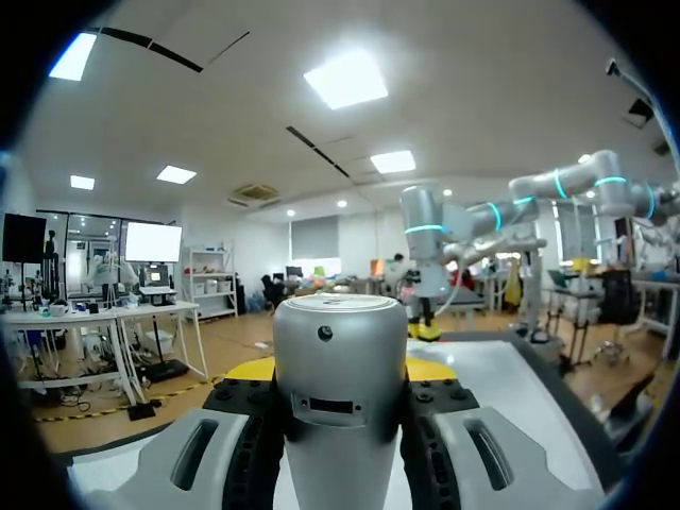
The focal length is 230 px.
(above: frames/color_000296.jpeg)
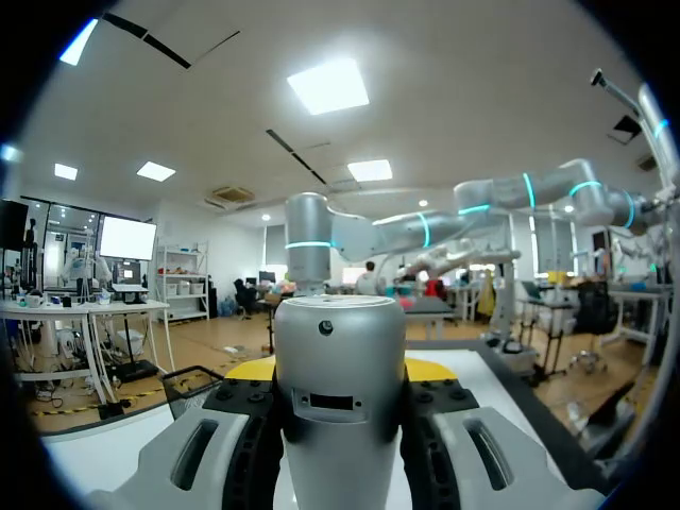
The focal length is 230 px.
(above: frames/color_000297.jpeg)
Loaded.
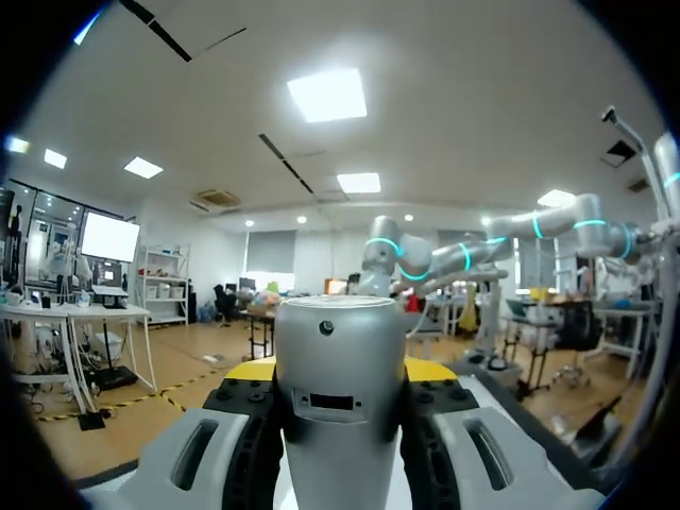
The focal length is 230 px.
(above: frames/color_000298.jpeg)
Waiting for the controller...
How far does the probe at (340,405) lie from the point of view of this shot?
About 0.07m.
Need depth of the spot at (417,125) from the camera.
About 1.94m.
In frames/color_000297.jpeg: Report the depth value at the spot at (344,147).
About 2.66m.
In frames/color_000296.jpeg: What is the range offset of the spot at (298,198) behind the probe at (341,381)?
About 4.55m.
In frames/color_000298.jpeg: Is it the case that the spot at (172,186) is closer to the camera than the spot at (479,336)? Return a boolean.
False
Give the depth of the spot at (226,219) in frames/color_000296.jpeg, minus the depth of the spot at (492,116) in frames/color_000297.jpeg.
3.21m.
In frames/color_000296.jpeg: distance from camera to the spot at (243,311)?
About 4.95m.
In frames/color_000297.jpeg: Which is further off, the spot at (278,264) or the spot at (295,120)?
The spot at (278,264).
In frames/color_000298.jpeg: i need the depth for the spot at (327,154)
About 2.60m.
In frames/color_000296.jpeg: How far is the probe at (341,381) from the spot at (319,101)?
About 2.41m.
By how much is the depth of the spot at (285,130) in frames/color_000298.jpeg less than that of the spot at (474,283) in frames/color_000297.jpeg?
2.30m.
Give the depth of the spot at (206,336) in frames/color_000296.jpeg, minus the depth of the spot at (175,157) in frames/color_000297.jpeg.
0.64m.
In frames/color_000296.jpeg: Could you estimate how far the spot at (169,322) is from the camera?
About 3.15m.
